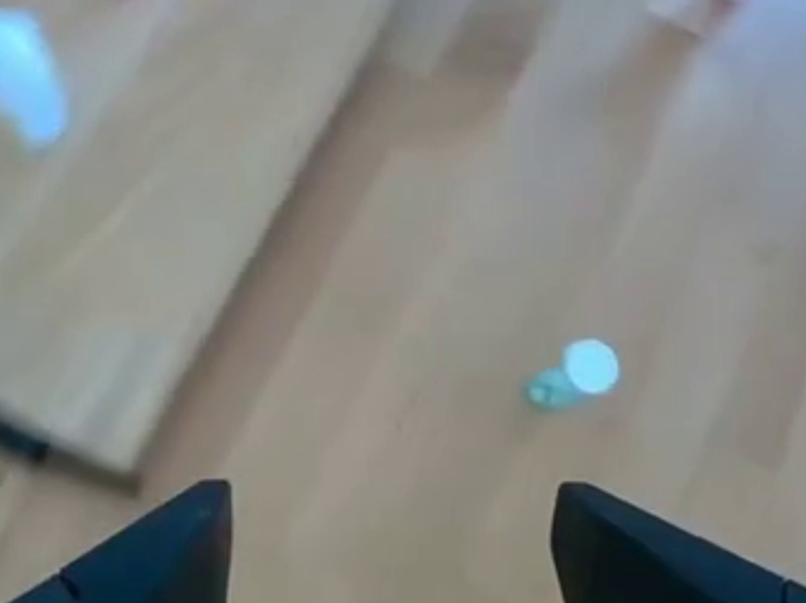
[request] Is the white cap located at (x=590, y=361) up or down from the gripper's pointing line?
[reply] down
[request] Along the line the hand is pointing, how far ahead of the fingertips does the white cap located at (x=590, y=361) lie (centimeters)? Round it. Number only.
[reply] 26
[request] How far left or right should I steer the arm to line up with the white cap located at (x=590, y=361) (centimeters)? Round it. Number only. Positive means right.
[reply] +12
